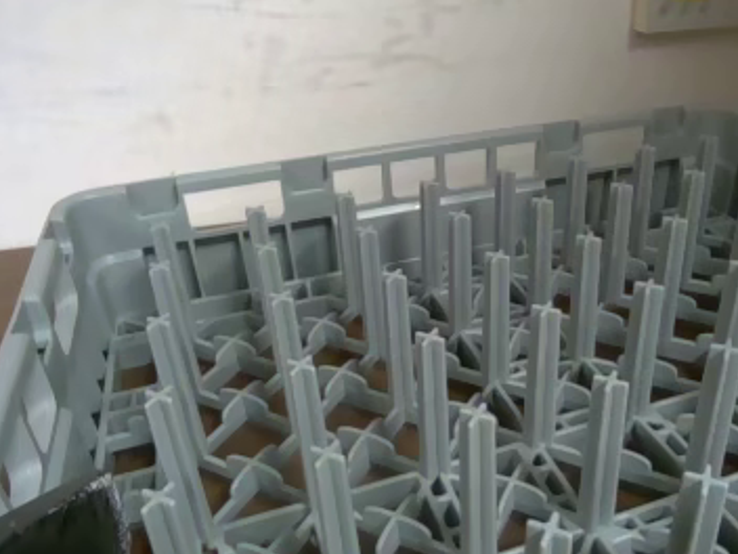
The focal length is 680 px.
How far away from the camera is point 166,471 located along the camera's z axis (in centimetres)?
27.3

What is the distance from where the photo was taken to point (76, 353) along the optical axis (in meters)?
0.363

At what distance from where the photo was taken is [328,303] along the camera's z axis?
469 mm

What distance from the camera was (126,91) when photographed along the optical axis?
578 mm

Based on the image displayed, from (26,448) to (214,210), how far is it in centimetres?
31.5

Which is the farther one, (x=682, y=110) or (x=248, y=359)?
(x=682, y=110)

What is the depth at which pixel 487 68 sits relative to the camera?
1.995 feet

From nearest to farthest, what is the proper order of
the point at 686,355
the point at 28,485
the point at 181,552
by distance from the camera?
1. the point at 181,552
2. the point at 28,485
3. the point at 686,355

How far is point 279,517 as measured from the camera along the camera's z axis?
0.996 feet

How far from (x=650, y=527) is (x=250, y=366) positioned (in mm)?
235

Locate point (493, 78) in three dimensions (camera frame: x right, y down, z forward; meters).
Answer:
(0.116, -0.182, 0.613)

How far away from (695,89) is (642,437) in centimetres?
45.6

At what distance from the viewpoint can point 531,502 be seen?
298mm

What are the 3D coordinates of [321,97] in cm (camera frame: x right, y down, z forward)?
(-3.9, -15.7, 60.1)

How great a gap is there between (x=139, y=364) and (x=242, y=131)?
0.815 feet

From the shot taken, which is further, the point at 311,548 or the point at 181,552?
the point at 311,548

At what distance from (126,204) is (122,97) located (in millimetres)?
179

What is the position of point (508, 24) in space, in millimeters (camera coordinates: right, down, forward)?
(126, -226, 593)

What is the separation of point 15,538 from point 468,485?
0.195 metres

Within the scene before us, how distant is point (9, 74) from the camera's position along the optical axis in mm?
562

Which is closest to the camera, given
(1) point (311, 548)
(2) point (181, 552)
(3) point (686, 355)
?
(2) point (181, 552)

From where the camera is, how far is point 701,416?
285mm

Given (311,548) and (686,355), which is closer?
(311,548)
